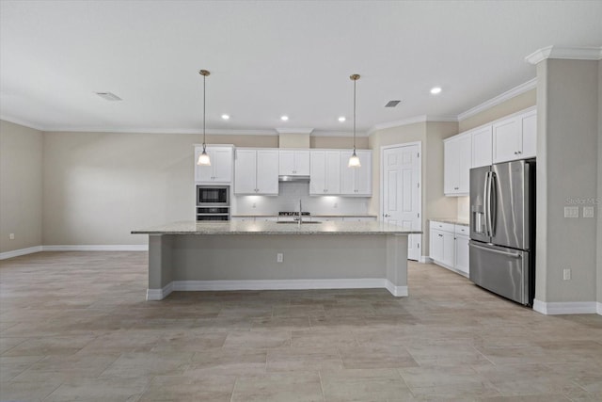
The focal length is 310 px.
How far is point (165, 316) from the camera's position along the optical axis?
10.6 feet

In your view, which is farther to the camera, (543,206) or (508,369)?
(543,206)

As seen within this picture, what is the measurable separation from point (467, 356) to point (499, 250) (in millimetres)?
1934

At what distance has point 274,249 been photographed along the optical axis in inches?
165

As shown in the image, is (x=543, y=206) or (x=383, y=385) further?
(x=543, y=206)

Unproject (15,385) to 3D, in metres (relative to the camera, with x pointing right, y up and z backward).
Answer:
(-1.86, -1.20, -2.04)

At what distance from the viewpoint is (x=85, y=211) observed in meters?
6.97

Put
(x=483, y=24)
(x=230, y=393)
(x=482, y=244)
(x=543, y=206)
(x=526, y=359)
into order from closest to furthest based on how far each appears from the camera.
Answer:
(x=230, y=393) < (x=526, y=359) < (x=483, y=24) < (x=543, y=206) < (x=482, y=244)

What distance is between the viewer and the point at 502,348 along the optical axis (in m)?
2.56

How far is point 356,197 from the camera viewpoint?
23.9ft

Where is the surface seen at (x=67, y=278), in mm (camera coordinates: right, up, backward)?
(-3518, -1161, -4707)

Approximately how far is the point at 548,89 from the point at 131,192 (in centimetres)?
754

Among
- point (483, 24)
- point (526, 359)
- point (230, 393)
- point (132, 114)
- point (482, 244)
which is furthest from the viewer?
point (132, 114)

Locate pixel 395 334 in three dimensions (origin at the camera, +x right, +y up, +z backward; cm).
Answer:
(85, -120, -282)

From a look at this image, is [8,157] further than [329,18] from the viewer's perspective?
Yes

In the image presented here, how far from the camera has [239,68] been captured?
378 cm

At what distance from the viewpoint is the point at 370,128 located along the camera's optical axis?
6.86m

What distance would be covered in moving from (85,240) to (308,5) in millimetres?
7036

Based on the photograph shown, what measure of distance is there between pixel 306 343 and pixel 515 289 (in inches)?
104

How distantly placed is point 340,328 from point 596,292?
287 centimetres

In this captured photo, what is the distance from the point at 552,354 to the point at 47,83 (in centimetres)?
645

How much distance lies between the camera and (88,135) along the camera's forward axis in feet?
23.0

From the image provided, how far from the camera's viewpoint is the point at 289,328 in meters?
2.96
